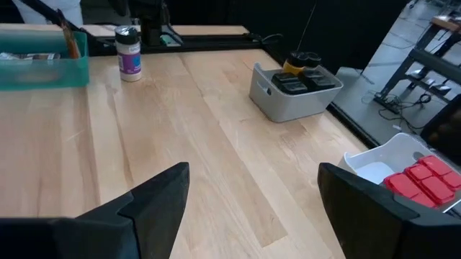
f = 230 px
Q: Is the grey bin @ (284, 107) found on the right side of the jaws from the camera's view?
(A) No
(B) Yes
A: (B)
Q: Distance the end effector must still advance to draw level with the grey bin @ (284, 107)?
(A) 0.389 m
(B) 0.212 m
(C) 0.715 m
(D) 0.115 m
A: (A)
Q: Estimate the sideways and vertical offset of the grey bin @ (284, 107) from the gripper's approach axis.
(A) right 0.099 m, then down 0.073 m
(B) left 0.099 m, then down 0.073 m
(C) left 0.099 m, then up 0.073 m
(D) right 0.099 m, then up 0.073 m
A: (A)
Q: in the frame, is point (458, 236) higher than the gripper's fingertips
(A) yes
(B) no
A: (B)
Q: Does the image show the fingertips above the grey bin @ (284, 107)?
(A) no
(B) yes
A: (A)
